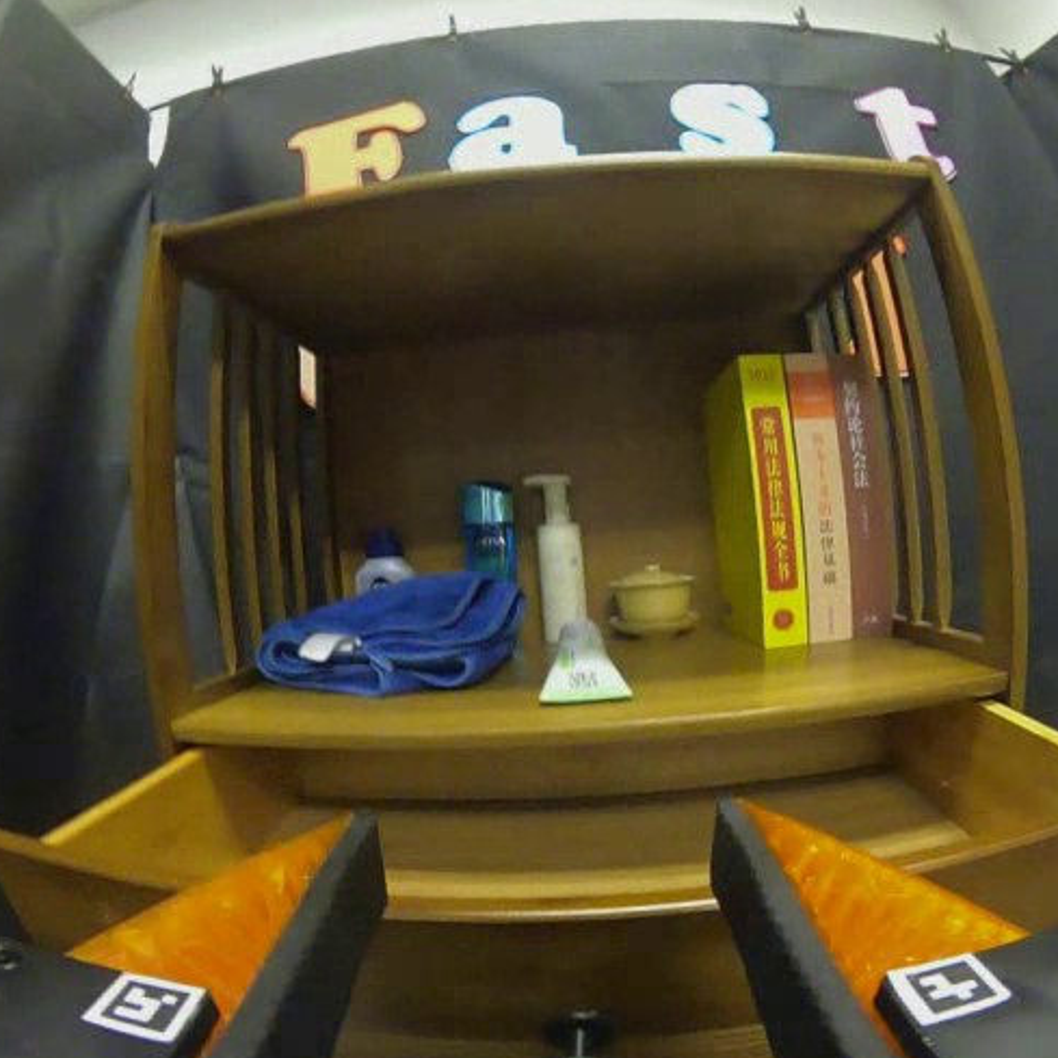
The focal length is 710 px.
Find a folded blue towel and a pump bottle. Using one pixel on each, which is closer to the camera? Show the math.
Folded blue towel: at (399, 632), depth ≈ 51.0 cm
Pump bottle: at (557, 552), depth ≈ 69.3 cm
Compare the depths: 51.0 < 69.3
Closer to the camera: folded blue towel
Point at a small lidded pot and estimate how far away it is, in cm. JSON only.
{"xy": [652, 598], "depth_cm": 66.9}
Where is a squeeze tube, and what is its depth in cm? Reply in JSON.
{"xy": [583, 667], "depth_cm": 48.6}
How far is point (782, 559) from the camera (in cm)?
56.4
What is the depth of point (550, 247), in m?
0.538
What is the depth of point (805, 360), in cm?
56.5
